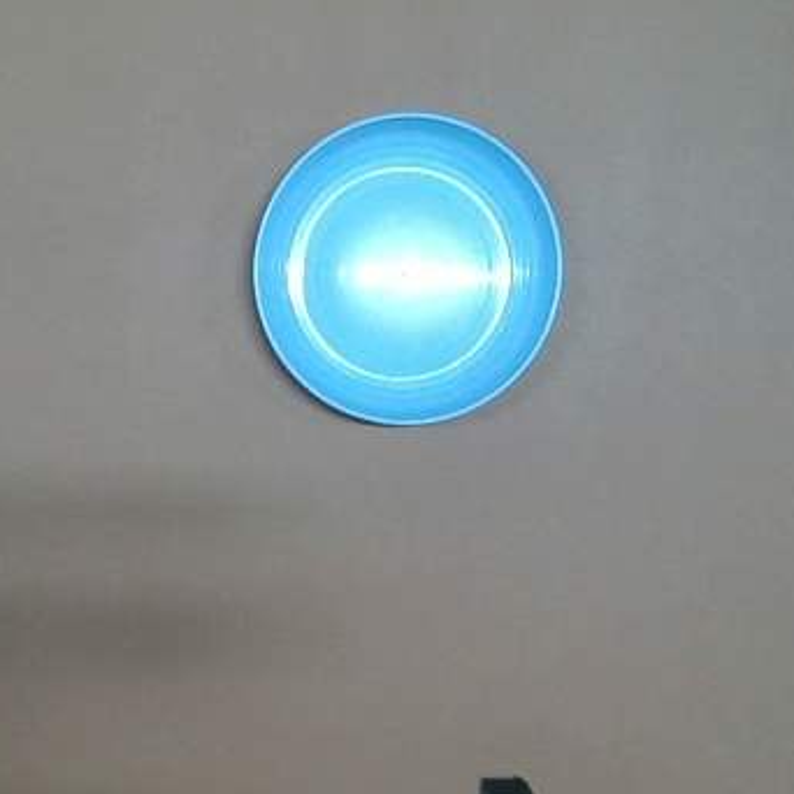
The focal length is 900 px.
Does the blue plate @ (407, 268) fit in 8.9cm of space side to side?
no
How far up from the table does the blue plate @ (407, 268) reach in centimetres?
1.8
